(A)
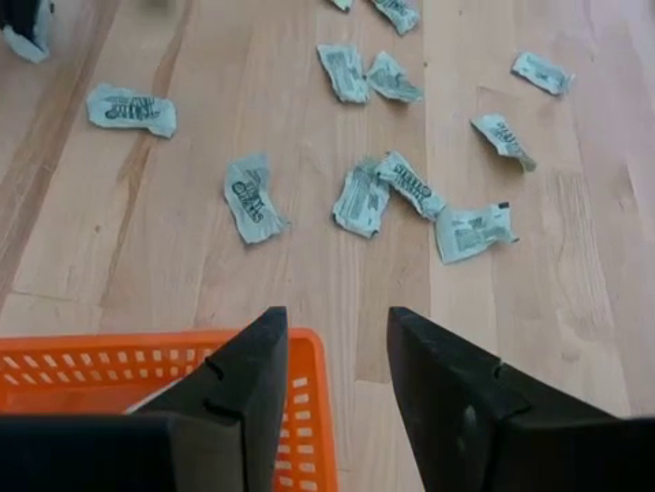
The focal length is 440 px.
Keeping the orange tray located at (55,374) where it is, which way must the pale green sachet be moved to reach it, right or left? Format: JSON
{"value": "left"}
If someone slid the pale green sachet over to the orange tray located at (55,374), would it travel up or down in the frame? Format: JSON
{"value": "down"}
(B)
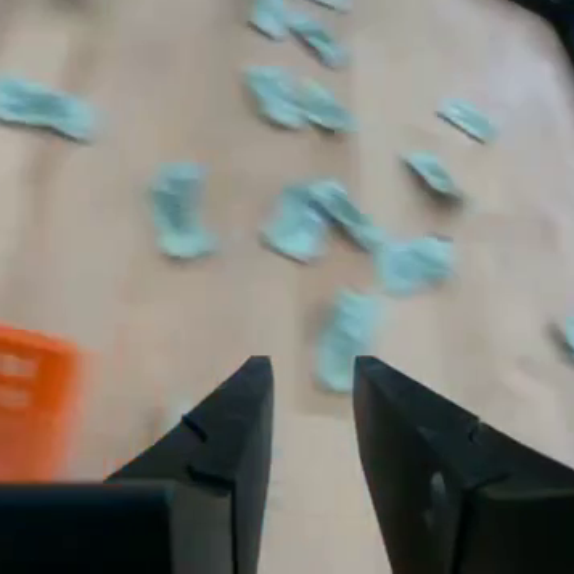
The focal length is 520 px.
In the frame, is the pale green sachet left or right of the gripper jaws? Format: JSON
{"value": "left"}
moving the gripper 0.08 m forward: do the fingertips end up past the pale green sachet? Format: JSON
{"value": false}
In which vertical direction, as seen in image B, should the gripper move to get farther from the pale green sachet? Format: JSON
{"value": "down"}
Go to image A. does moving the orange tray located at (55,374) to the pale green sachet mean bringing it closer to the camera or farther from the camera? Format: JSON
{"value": "farther"}
